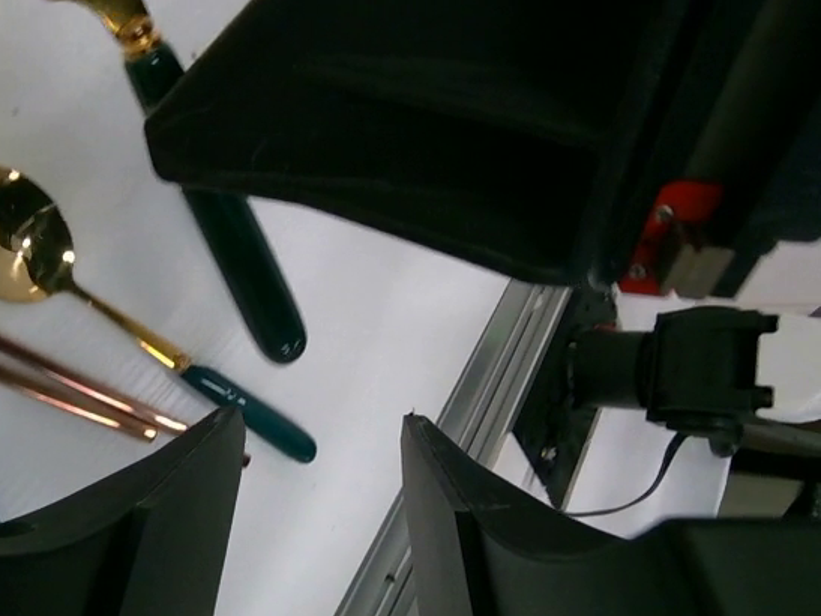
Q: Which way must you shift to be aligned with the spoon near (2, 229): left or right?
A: Left.
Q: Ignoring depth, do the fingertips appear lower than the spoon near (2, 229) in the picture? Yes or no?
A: Yes.
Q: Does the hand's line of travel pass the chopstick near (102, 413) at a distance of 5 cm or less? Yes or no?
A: No.
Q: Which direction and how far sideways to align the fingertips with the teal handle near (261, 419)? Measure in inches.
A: Left: 1.2 in.
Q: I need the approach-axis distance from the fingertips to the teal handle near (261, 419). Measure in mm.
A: 67 mm.
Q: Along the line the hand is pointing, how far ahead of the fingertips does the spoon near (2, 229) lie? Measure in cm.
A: 6.5 cm.
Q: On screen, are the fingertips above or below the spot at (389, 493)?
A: Above.
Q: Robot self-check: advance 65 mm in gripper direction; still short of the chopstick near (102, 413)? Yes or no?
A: No.
